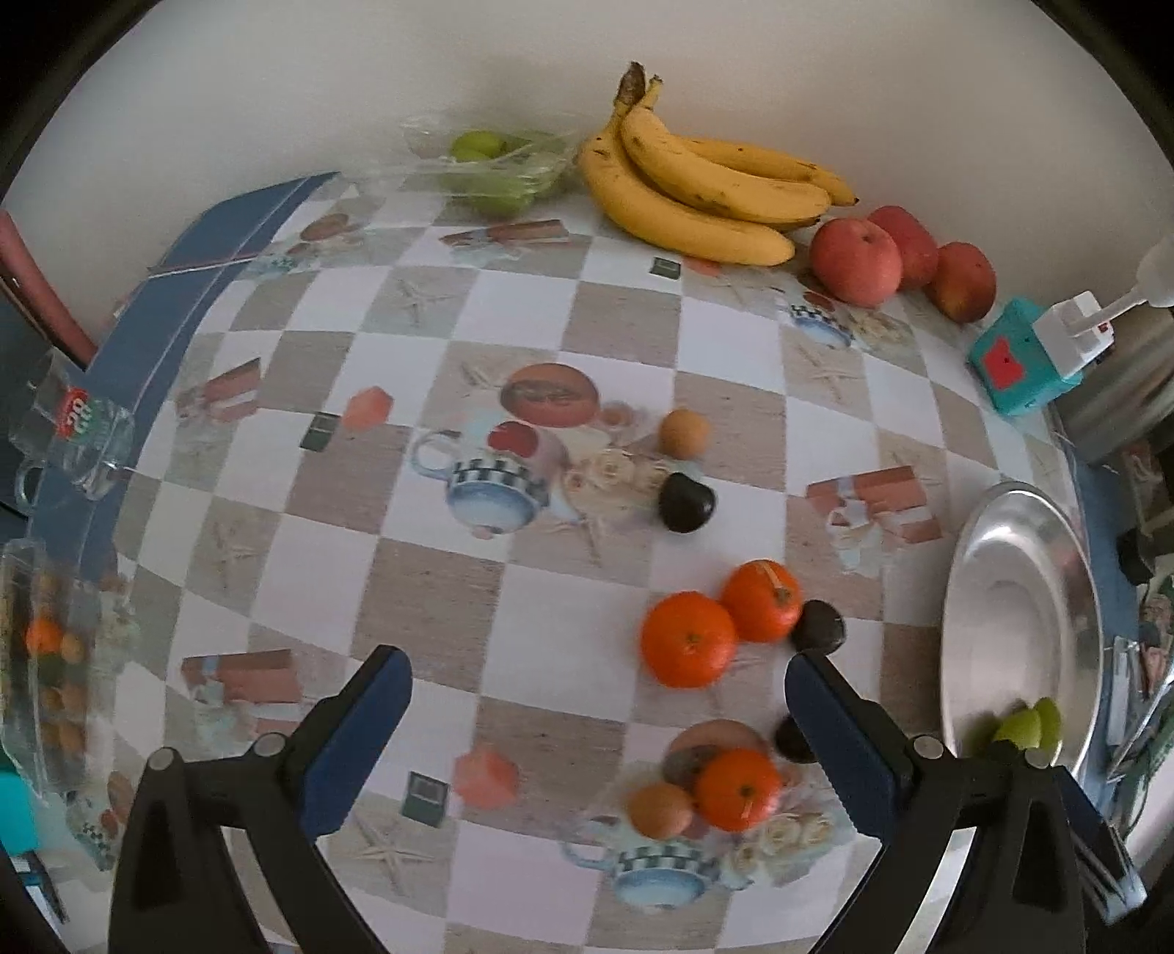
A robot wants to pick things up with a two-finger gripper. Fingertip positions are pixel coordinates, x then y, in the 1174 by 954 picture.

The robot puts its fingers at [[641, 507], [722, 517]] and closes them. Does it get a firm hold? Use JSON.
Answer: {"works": true}

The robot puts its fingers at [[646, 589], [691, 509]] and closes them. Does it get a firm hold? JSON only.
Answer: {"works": false, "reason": "finger_hits_object"}

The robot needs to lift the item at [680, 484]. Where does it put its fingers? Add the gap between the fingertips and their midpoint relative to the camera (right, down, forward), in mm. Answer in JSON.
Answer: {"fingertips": [[638, 482], [721, 539]], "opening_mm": 49, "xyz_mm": [41, -3, 214]}

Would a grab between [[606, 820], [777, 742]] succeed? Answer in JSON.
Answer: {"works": true}

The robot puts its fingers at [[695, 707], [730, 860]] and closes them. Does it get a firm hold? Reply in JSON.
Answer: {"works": true}

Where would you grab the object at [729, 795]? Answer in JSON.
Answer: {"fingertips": [[599, 796], [789, 779]]}

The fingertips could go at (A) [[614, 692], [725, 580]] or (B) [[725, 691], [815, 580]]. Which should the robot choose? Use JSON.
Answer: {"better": "A", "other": "slips"}

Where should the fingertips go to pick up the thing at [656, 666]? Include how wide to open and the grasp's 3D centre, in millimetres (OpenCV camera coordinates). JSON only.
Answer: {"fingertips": [[664, 575], [693, 711]], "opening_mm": 62, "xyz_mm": [37, 56, 190]}

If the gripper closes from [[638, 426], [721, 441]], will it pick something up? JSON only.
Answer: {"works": true}

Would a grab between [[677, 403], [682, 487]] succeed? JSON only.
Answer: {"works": false, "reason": "blocked"}

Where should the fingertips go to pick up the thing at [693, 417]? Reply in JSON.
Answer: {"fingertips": [[638, 423], [720, 462]]}

